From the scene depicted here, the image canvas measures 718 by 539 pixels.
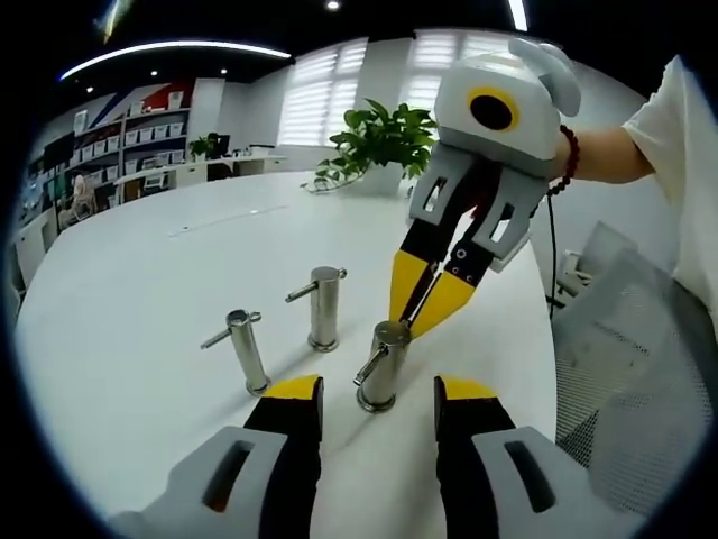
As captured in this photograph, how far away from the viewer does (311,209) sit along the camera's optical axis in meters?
0.523

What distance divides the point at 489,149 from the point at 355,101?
3252 mm

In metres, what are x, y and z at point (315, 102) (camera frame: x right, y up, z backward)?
(-0.921, 2.657, -2.903)

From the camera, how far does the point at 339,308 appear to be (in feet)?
0.752

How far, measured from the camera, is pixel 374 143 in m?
0.710

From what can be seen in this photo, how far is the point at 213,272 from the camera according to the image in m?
0.240

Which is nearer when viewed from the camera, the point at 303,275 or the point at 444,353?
the point at 444,353

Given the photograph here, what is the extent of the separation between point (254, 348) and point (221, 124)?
5.699 meters

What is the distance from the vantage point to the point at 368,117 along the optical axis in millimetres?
712

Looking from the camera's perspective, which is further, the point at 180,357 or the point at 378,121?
the point at 378,121

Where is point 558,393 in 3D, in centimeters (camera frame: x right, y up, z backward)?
(19.0, -12.4, -16.8)

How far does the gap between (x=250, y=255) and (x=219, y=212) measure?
0.254 meters

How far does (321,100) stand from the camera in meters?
2.838

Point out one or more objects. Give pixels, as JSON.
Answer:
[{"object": "cotter pin", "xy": [367, 370]}]

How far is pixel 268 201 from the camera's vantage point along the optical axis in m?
0.549

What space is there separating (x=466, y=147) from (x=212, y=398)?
233 millimetres

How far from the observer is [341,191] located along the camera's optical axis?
77.3 cm

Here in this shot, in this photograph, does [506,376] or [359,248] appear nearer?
[506,376]
